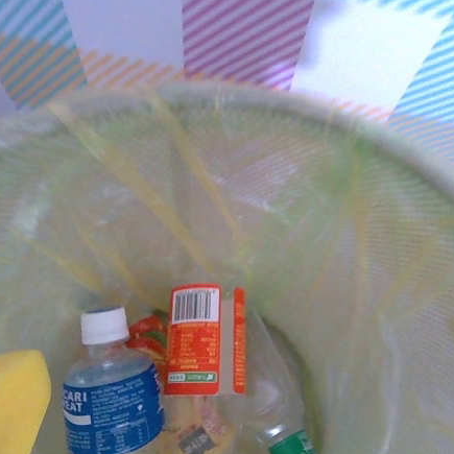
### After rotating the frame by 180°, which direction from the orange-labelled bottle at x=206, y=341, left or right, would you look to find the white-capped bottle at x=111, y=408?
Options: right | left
right

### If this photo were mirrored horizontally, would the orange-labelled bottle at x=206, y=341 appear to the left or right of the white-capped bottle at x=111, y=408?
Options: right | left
left

